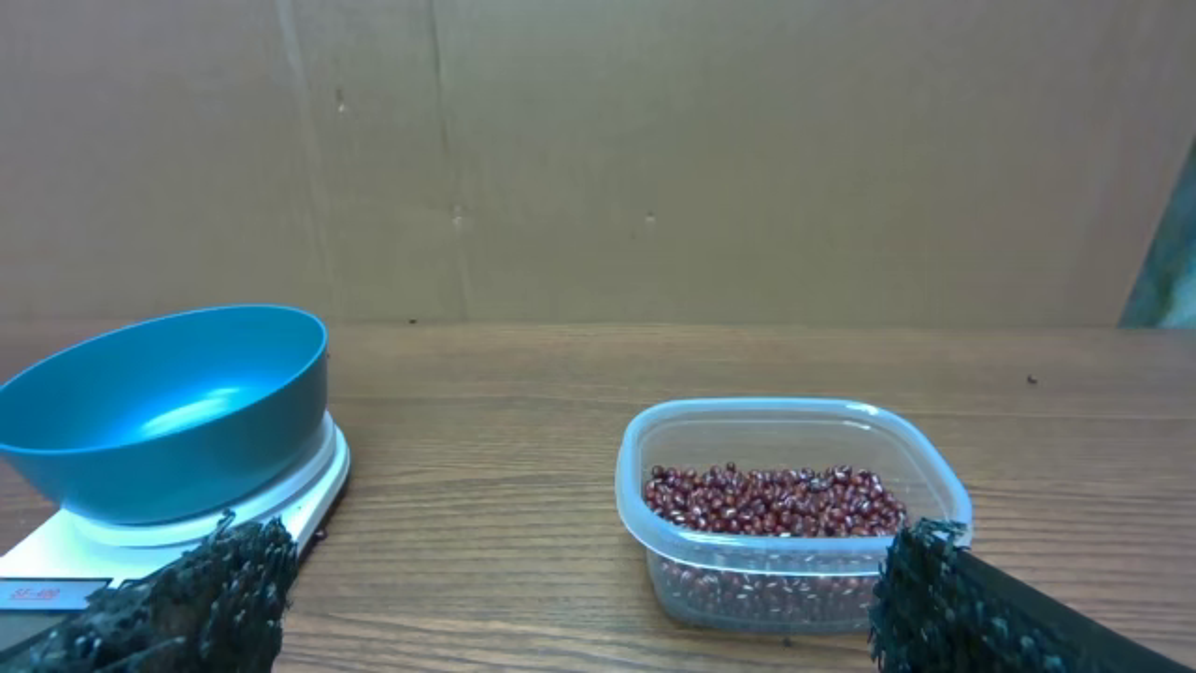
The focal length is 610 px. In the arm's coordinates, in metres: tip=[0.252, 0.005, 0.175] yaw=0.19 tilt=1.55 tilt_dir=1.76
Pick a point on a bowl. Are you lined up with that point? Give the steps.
Bowl: pixel (737, 582)
Spot straight below the gripper: below the picture
Offset right in the picture ≈ 0.060 m
Offset up in the picture ≈ 0.123 m
Picture right, in the arm's axes = (cos(yaw), sin(yaw)) = (cos(0.19), sin(0.19)) = (0.982, 0.189)
Picture up, in the arm's axes = (-sin(yaw), cos(yaw)) = (-0.189, 0.982)
Move = offset right × picture right + offset up × picture up = 0.060 × (0.982, 0.189) + 0.123 × (-0.189, 0.982) = (0.036, 0.132) m
New position = tip + move = (0.252, 0.005) + (0.036, 0.132) = (0.288, 0.137) m
Distance to move = √(0.036² + 0.132²) = 0.137 m
Lined up (within 0.02 m)? 0.137 ≥ 0.02, so no
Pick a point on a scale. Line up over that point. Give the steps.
Scale: pixel (85, 554)
Spot straight below the gripper: below the picture
Offset right in the picture ≈ -0.275 m
Offset up in the picture ≈ 0.168 m
Picture right, in the arm's axes = (cos(yaw), sin(yaw)) = (cos(0.19), sin(0.19)) = (0.982, 0.189)
Picture up, in the arm's axes = (-sin(yaw), cos(yaw)) = (-0.189, 0.982)
Move = offset right × picture right + offset up × picture up = -0.275 × (0.982, 0.189) + 0.168 × (-0.189, 0.982) = (-0.302, 0.113) m
New position = tip + move = (0.252, 0.005) + (-0.302, 0.113) = (-0.050, 0.118) m
Distance to move = √((-0.302)² + 0.113²) = 0.322 m
Already lined up (within 0.02 m)? 0.322 ≥ 0.02, so no
